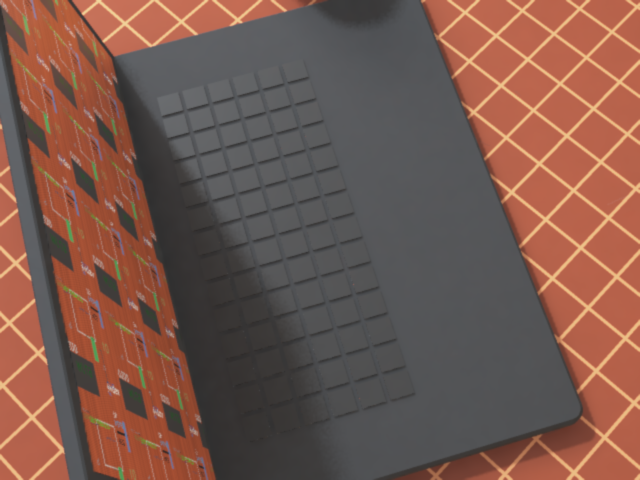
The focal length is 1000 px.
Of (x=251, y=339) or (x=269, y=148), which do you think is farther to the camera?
(x=269, y=148)

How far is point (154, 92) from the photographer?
0.738 m

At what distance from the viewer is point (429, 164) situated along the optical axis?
708mm

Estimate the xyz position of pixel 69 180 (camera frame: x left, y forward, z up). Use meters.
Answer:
(0.134, 0.536, 0.032)

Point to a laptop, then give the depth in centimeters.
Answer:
(269, 250), 68.6 centimeters

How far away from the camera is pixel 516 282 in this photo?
67.3cm

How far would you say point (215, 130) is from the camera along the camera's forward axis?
72.3 cm

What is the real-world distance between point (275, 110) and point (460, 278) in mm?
183

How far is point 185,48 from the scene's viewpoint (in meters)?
0.752

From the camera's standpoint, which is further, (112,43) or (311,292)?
(112,43)

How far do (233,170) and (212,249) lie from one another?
0.203 ft

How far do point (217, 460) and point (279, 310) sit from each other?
4.17 inches

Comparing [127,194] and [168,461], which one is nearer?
[168,461]

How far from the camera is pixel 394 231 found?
690mm

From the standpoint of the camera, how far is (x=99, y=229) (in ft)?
1.834

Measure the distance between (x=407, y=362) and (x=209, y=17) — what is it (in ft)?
1.030

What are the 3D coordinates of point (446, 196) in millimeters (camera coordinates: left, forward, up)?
(-88, 698, 30)

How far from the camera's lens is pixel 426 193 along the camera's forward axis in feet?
2.296
